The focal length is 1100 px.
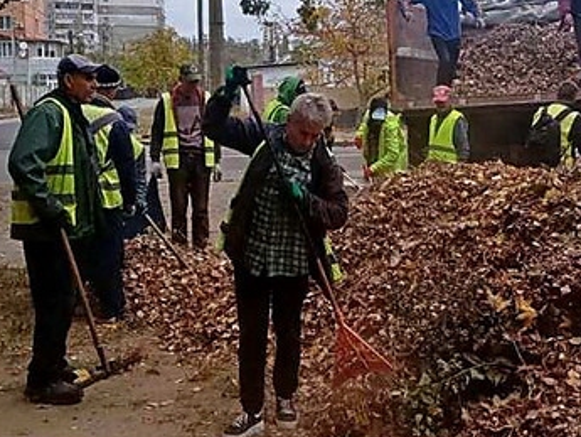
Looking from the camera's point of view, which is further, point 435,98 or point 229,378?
point 435,98

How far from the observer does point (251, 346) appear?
534cm

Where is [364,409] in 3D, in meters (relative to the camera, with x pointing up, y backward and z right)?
(-0.90, -5.21, 0.35)

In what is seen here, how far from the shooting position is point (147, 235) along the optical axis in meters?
9.13

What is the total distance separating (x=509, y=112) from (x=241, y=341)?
18.9 feet

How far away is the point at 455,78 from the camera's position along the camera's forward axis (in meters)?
10.9

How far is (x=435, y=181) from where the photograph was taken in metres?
8.24

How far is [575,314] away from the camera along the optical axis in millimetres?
5372

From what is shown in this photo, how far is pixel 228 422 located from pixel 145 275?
2.91 metres

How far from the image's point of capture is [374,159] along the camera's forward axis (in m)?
10.2

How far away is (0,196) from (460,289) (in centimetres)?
1301

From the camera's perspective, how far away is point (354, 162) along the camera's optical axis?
23.1m

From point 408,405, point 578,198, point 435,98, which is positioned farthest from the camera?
point 435,98

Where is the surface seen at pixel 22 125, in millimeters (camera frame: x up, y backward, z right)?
(499, -5995, -1423)

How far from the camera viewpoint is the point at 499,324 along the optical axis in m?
5.31

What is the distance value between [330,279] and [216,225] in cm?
752

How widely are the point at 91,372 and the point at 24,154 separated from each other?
144 cm

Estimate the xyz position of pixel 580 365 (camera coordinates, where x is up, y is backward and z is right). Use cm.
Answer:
(-68, -500, 134)

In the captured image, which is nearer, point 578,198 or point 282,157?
point 282,157

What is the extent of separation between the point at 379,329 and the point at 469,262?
63cm

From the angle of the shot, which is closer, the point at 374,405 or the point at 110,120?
the point at 374,405

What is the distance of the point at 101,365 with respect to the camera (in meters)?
6.58

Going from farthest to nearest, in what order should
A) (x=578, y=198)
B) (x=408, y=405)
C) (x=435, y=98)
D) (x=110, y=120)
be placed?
(x=435, y=98), (x=110, y=120), (x=578, y=198), (x=408, y=405)
